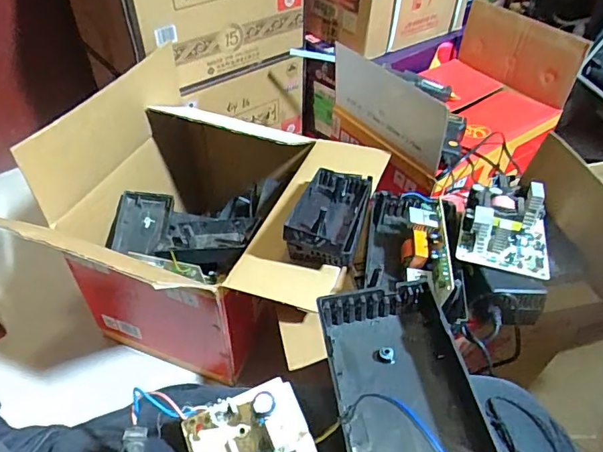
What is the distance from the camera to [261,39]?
99.7 centimetres

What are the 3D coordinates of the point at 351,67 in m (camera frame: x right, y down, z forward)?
(0.093, -0.298, 0.888)

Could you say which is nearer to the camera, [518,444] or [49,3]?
[518,444]

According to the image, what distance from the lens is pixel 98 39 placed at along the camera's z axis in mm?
984

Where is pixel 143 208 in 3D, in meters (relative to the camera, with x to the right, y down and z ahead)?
(-0.285, -0.031, 0.859)

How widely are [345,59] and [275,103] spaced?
286mm

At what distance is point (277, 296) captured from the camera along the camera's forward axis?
0.617m

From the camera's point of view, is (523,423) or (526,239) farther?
(526,239)

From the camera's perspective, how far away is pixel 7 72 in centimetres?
106.1

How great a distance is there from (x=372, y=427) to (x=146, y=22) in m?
0.765

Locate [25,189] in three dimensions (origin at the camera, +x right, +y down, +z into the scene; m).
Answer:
(-0.720, -0.096, 1.240)

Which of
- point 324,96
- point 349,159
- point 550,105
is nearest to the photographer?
point 349,159

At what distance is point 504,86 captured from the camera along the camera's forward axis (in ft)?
3.332

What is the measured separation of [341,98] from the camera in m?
0.954

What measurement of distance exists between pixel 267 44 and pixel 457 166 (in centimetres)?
48.9

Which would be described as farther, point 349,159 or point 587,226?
point 349,159

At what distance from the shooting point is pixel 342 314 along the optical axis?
34.6 cm

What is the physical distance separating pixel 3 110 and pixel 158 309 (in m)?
0.671

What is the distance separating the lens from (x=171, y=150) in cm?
92.5

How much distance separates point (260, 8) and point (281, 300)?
632mm

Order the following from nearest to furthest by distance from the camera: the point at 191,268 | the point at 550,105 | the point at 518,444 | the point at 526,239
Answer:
the point at 518,444, the point at 526,239, the point at 191,268, the point at 550,105

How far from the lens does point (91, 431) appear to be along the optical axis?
342mm
